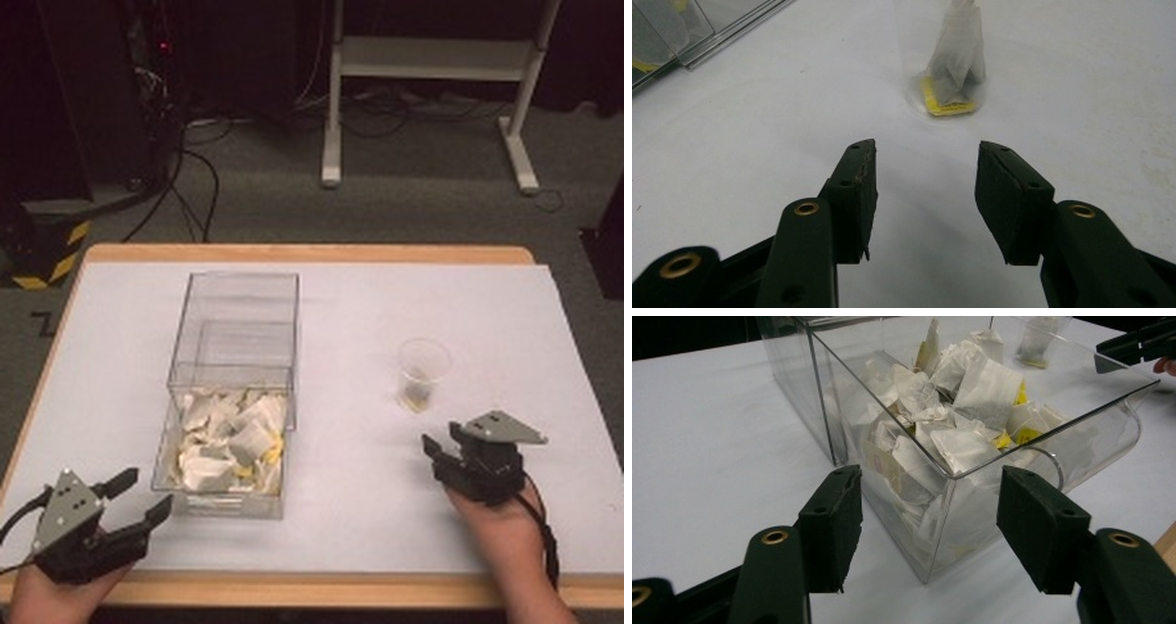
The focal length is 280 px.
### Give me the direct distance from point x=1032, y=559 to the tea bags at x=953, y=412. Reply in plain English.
Straight line: 13.2 cm.

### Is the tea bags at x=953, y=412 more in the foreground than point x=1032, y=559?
no

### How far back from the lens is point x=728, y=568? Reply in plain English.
It's 17.0 cm away.

